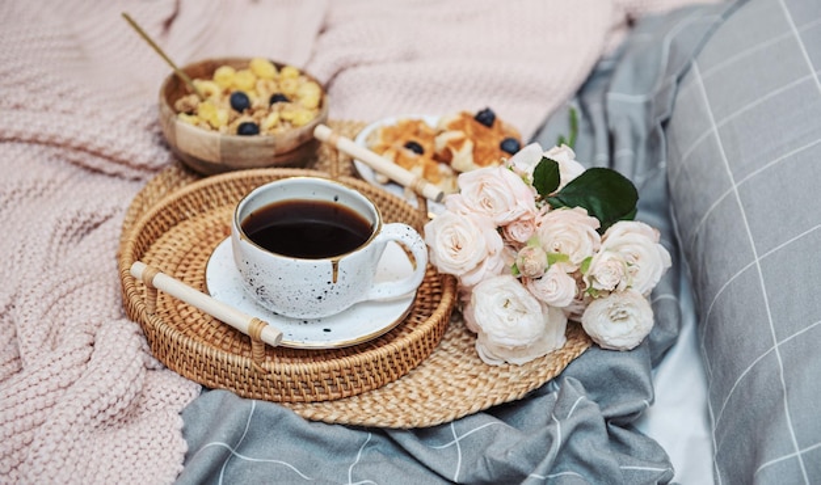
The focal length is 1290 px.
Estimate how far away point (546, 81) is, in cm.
126.6
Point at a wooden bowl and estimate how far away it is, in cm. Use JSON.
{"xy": [232, 146], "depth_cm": 107.2}
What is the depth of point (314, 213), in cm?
96.0
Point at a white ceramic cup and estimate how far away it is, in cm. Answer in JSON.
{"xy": [320, 271], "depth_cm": 89.3}
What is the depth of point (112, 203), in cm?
107.6
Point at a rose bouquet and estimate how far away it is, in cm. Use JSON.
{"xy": [548, 256], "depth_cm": 92.0}
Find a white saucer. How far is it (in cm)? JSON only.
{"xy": [327, 327], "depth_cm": 93.8}
